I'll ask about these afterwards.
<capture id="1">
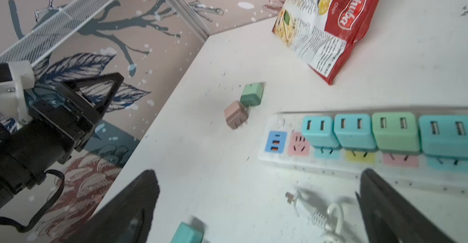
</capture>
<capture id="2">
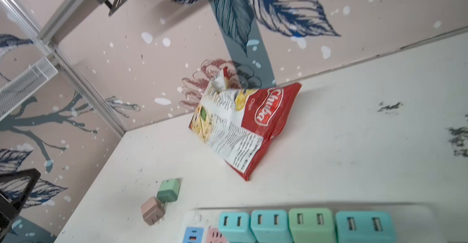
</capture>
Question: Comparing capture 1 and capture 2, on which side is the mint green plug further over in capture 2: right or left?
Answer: Left

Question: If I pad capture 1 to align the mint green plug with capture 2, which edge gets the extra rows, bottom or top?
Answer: Top

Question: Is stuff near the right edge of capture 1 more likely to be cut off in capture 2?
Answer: No

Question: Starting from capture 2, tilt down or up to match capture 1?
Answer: Down

